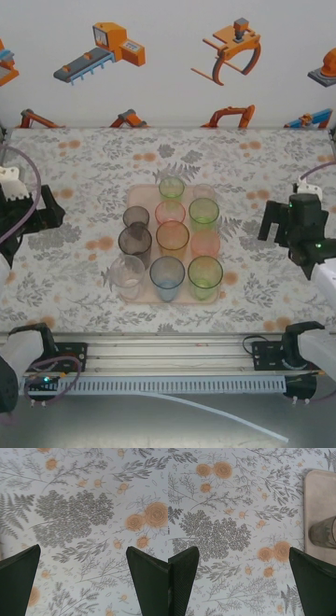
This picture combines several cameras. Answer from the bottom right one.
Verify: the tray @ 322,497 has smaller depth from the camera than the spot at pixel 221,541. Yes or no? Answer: no
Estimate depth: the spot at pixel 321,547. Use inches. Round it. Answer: 13 in
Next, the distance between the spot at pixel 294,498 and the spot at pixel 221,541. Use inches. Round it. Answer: 8 in
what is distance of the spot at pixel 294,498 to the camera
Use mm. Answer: 354 mm
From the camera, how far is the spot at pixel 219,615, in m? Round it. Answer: 0.28 m
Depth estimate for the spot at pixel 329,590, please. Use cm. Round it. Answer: 8 cm
